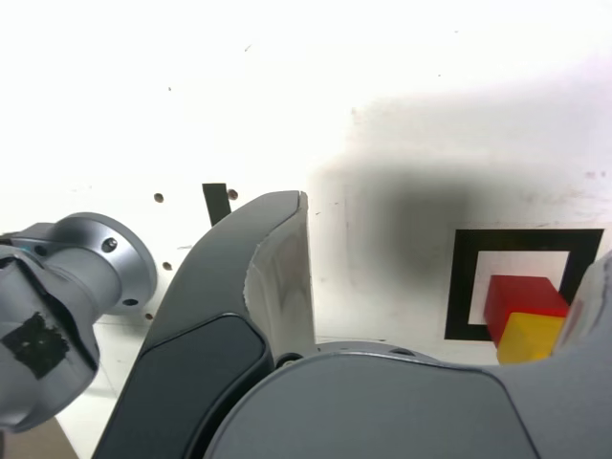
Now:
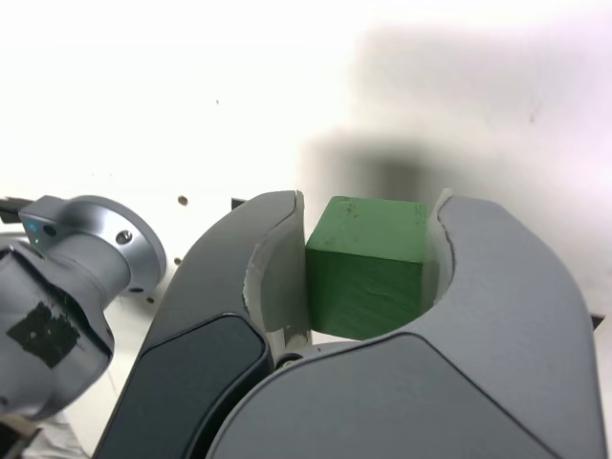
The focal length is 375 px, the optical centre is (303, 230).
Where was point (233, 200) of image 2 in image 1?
[204, 185]
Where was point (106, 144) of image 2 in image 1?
[84, 158]
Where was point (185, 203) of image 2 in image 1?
[160, 200]
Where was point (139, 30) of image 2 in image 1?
[95, 39]
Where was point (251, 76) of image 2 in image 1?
[198, 59]
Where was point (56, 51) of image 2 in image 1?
[31, 77]
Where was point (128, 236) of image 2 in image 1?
[113, 244]
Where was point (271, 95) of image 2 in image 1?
[218, 72]
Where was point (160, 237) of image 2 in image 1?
[146, 244]
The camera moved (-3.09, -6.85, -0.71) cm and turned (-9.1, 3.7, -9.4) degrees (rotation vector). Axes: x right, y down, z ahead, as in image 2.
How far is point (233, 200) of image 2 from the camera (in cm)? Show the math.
In image 1: (204, 185)
Lens distortion: small
Without the rotation = (204, 185) rotated by (9.1, -3.7, 9.4) degrees = (188, 103)
Parallax in y = 103 - 200 = -97 px
Pixels from centre = 103 - 230 = -127 px
Depth = (focal length * move down - pixels from centre * move ahead) / parallax = (375 * (-6.85) - (-127) * (-0.71)) / (-97) = (-2568.75 - 90.17) / (-97) = -2658.92 / (-97) = 27.4 cm
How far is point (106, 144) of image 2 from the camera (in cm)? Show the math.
In image 1: (84, 158)
Lens distortion: small
Without the rotation = (84, 158) rotated by (9.1, -3.7, 9.4) degrees = (59, 48)
Parallax in y = 48 - 144 = -96 px
Pixels from centre = 48 - 230 = -182 px
Depth = (focal length * move down - pixels from centre * move ahead) / parallax = (375 * (-6.85) - (-182) * (-0.71)) / (-96) = (-2568.75 - 129.22) / (-96) = -2697.97 / (-96) = 28.1 cm
